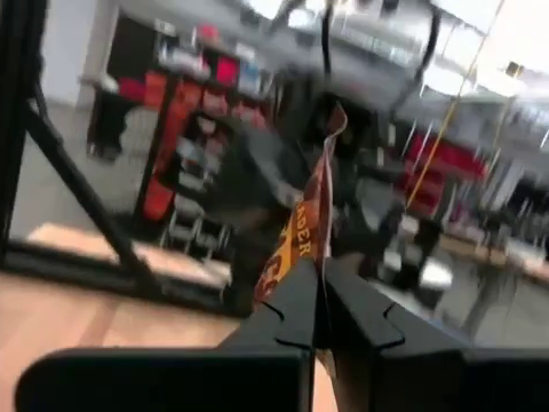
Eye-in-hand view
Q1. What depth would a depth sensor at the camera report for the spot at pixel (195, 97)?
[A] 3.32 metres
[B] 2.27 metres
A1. [B]

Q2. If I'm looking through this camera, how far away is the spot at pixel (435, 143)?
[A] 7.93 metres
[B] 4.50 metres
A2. [B]

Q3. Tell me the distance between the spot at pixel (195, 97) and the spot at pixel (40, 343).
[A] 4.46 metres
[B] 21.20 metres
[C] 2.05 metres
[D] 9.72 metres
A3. [C]

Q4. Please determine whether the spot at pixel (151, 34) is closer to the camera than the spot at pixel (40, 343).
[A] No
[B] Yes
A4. [A]

